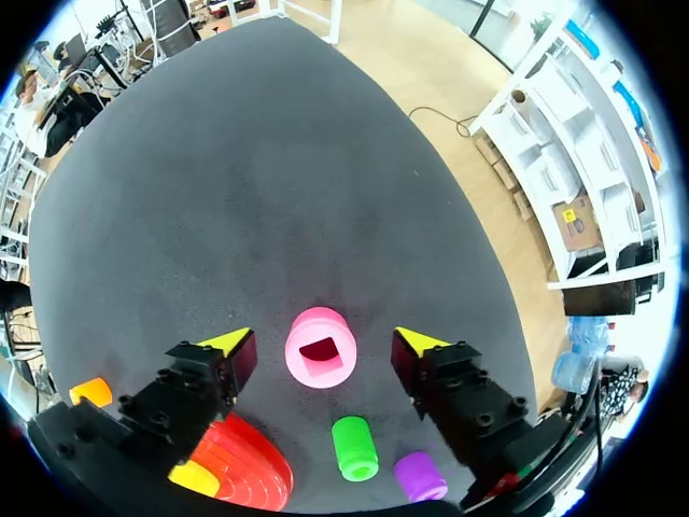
Tell me how far into the scene the spot at pixel <366, 70> sits, measured from the camera. Report lengths in cm. Round it.

109cm

How far would I have to move to get from the spot at pixel <339, 236> to the spot at pixel <363, 67> in a straight line? Report lengths in cm. Round it.

151cm

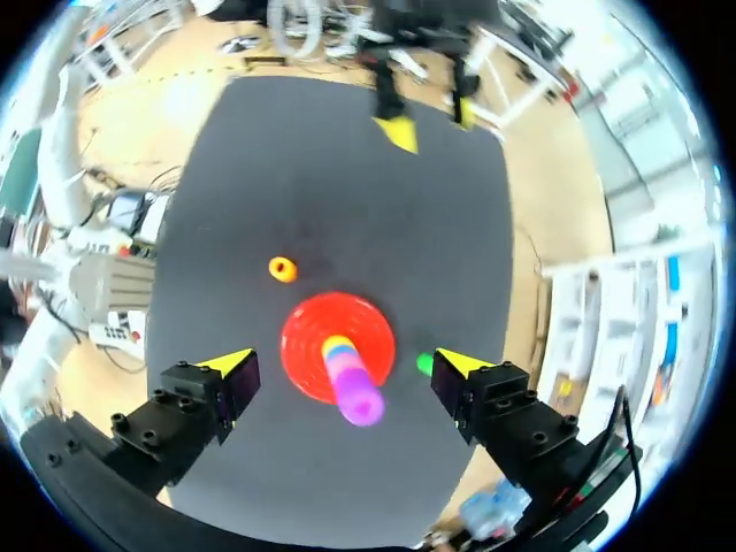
Tell me how far into the scene the spot at pixel <474, 376> sits, measured from the camera. Report lengths in cm. Round it.

7cm

How far would I have to move to get from the spot at pixel <173, 274> to the spot at pixel <472, 407> in a straight line? Report lengths in cm. Round it.

44cm

